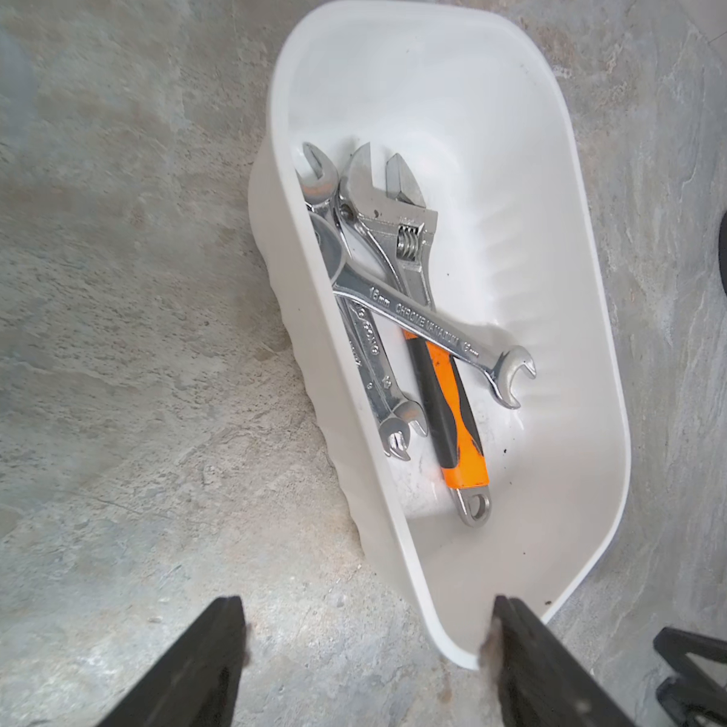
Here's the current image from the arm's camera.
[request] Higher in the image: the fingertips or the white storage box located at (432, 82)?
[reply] the white storage box located at (432, 82)
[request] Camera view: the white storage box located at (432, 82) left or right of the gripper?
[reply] right
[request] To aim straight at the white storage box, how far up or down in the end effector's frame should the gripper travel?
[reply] up: 11.7 centimetres
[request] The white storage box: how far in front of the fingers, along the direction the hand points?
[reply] 16.1 centimetres
